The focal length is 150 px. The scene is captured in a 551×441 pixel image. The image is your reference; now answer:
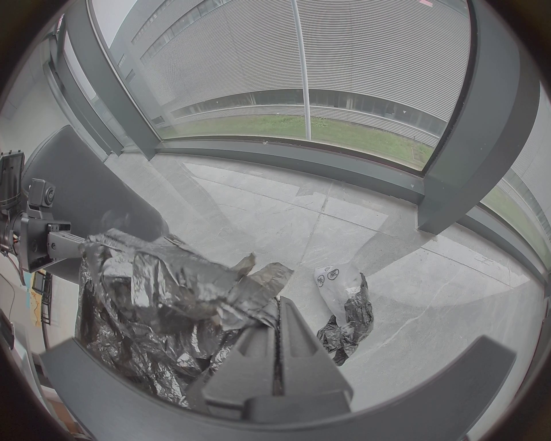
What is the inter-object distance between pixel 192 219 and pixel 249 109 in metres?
0.403

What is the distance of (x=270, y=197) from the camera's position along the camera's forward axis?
423 mm

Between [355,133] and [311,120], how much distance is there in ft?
0.415

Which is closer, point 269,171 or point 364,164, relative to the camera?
point 364,164

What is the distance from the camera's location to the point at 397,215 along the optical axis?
1.049 feet

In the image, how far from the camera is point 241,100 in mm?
392

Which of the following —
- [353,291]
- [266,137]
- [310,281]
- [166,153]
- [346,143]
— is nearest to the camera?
[353,291]

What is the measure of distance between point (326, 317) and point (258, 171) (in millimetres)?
451

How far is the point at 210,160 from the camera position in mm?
587

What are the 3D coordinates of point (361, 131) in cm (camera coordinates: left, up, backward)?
(-22.6, 23.8, -32.4)

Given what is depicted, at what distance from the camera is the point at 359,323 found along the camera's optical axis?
0.180m

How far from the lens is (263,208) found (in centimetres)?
40.8

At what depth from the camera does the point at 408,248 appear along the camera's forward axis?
10.89 inches

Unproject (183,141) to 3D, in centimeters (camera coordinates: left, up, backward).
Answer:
(51.0, 44.4, -68.6)

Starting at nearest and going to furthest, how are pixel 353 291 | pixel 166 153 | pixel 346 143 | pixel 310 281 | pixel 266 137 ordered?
pixel 353 291 < pixel 310 281 < pixel 346 143 < pixel 266 137 < pixel 166 153

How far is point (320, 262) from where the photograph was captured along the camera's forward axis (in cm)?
31.1

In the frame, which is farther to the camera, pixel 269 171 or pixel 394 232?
pixel 269 171

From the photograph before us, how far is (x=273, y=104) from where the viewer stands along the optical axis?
0.368 m

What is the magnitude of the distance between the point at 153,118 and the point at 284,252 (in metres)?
1.049

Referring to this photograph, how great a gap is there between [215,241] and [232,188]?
18.5cm

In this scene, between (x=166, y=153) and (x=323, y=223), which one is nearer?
(x=323, y=223)

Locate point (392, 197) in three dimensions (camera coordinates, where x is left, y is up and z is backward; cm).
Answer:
(-32.3, 6.8, -34.5)

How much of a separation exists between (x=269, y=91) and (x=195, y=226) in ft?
1.477
